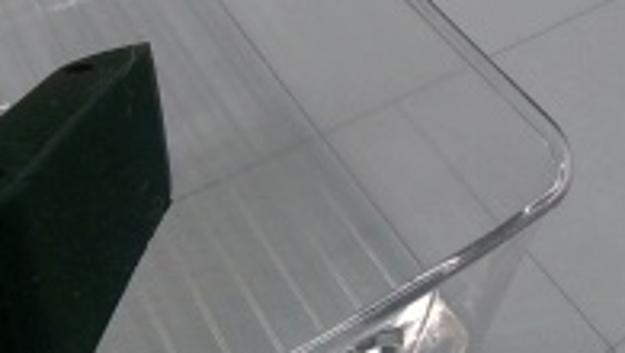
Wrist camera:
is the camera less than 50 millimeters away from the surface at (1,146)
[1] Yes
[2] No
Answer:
2
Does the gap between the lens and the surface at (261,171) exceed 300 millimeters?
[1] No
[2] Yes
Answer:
1
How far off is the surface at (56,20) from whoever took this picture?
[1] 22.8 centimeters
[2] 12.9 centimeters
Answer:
1
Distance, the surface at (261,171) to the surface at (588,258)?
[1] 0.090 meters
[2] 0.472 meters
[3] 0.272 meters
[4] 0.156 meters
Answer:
1
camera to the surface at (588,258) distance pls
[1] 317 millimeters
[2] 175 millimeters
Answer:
2
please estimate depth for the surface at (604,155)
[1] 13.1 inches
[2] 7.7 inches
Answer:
2
